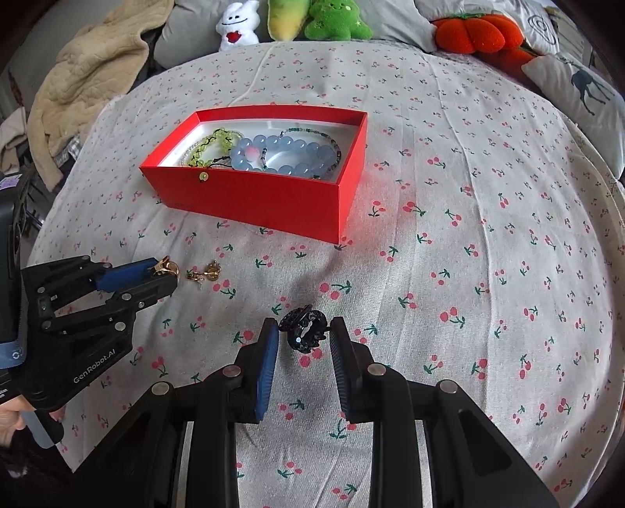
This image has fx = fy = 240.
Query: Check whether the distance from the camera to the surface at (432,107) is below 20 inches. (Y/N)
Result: Y
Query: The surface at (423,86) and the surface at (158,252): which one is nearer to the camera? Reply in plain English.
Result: The nearer one is the surface at (158,252).
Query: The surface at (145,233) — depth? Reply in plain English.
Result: I'd estimate 7.6 inches.
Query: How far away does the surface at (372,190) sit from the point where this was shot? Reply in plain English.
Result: Maybe 7.4 inches.
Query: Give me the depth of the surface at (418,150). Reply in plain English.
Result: That's 7.9 inches.
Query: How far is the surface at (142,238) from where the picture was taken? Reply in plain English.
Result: It's about 7.5 inches away.
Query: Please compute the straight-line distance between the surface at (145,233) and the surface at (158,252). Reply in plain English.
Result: ~1.2 inches
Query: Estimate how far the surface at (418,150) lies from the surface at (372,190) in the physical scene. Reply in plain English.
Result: About 3.1 inches, straight-line.
